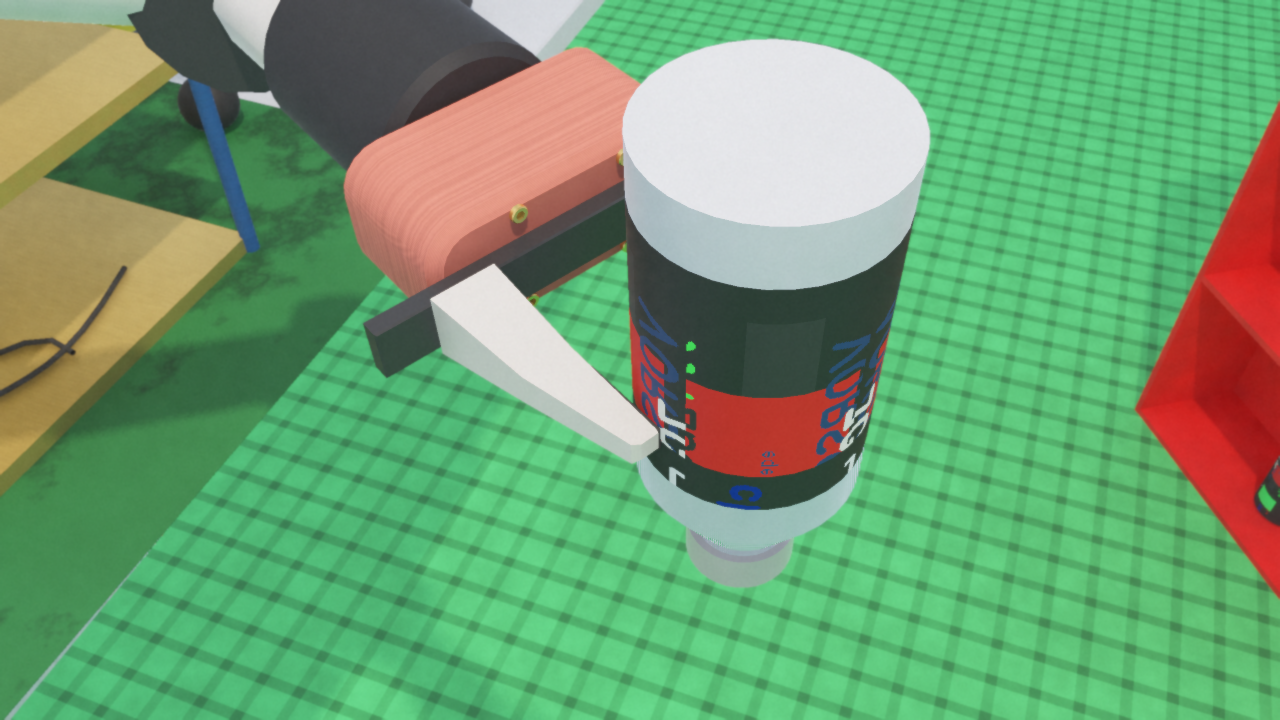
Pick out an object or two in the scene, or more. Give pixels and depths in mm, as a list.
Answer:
- bottle (763, 284): 197 mm

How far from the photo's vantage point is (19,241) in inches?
30.10

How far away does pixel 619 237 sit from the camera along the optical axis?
0.298 metres

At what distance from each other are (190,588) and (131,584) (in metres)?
0.086

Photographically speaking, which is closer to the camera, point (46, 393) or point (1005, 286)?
point (46, 393)

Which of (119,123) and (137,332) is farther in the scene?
(119,123)

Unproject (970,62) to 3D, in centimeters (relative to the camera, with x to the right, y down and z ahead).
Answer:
(76.4, -68.8, 256.4)

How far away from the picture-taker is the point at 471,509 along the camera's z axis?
1.661 metres

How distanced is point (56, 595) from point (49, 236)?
301 millimetres

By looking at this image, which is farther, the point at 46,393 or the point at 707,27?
the point at 707,27

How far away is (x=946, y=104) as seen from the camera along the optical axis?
2.439 metres

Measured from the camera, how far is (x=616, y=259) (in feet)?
6.788

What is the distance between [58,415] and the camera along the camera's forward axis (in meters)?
0.651

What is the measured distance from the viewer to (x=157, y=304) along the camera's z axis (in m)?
0.719

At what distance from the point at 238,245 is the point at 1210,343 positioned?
1.492 meters

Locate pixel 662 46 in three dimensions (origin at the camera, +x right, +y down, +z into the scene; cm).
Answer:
(5.3, -73.9, 261.6)

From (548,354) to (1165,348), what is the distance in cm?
166.1

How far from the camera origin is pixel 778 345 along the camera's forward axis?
0.209 m
